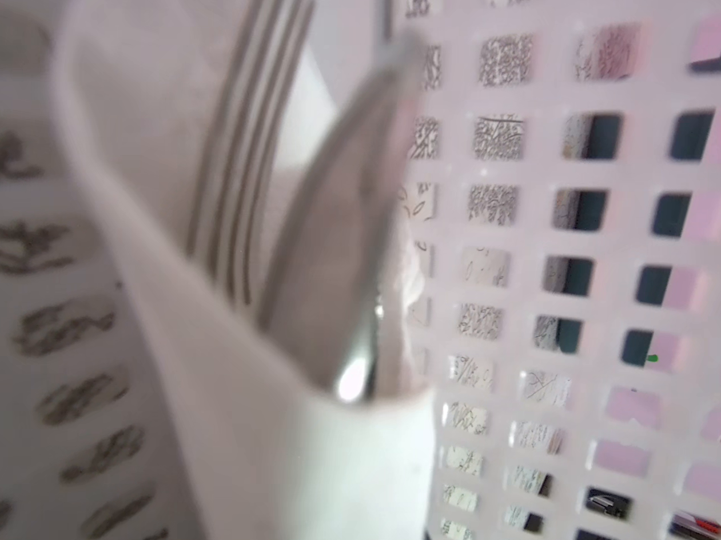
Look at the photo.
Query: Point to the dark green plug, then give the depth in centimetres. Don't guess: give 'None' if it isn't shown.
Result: None
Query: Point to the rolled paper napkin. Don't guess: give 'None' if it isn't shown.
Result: column 305, row 499
